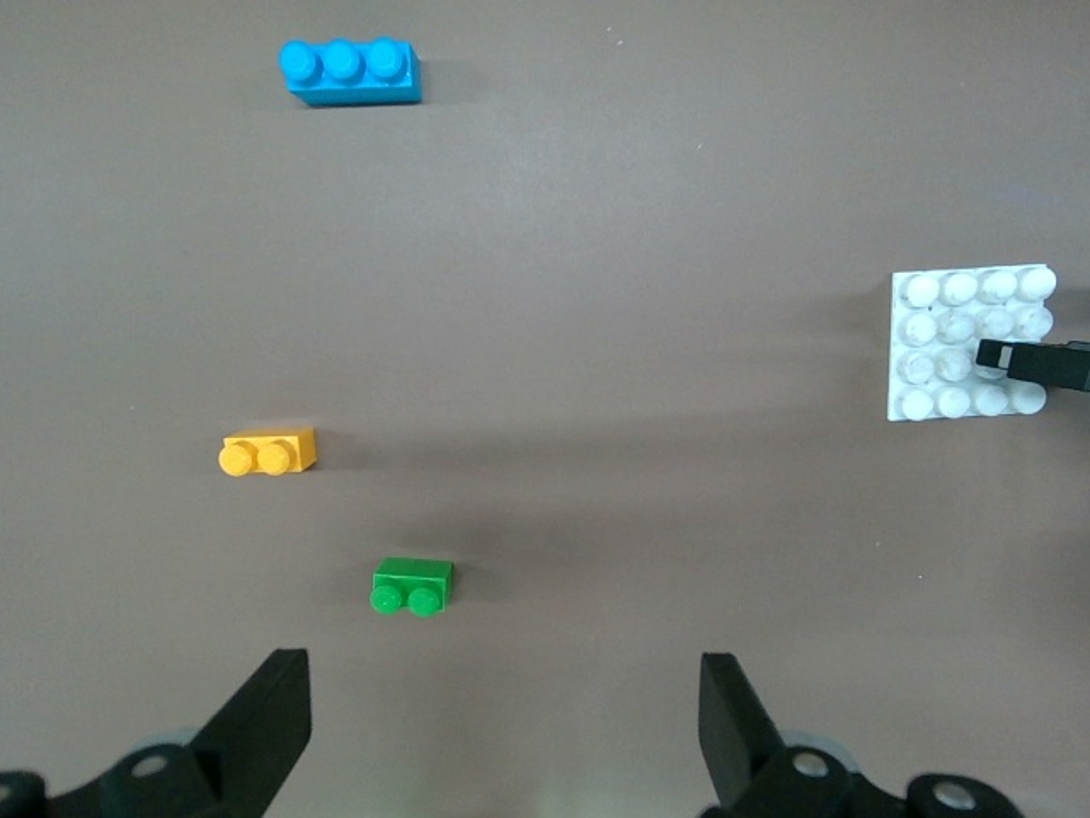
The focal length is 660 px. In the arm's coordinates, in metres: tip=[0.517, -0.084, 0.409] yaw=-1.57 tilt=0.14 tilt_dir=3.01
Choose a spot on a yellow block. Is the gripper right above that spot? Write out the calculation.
Yellow block: at (275, 452)
Where the gripper would land: (546, 381)
Gap right in the picture: about -0.220 m
Gap up in the picture: about -0.046 m
Picture right, in the arm's axes = (cos(yaw), sin(yaw)) = (cos(-1.57), sin(-1.57)) = (0.001, -1.000)
Picture up, in the arm's axes = (-sin(yaw), cos(yaw)) = (1.000, 0.001)
Move = gap right * picture right + gap up * picture up = -0.220 * (0.001, -1.000) + (-0.046) * (1.000, 0.001) = (-0.046, 0.220) m
Goal = tip + move = (0.517, -0.084) + (-0.046, 0.220) = (0.471, 0.136) m
Distance to move = sqrt((-0.046)^2 + 0.220^2) = 0.225 m
Lined up (within 0.02 m)? 0.225 >= 0.02, so no
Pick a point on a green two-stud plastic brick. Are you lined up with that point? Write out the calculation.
Green two-stud plastic brick: at (418, 587)
Where the gripper would land: (546, 381)
Gap right in the picture: about -0.112 m
Gap up in the picture: about -0.168 m
Picture right, in the arm's axes = (cos(yaw), sin(yaw)) = (cos(-1.57), sin(-1.57)) = (0.001, -1.000)
Picture up, in the arm's axes = (-sin(yaw), cos(yaw)) = (1.000, 0.001)
Move = gap right * picture right + gap up * picture up = -0.112 * (0.001, -1.000) + (-0.168) * (1.000, 0.001) = (-0.168, 0.112) m
Goal = tip + move = (0.517, -0.084) + (-0.168, 0.112) = (0.349, 0.028) m
Distance to move = sqrt((-0.168)^2 + 0.112^2) = 0.202 m
Lined up (within 0.02 m)? 0.202 >= 0.02, so no
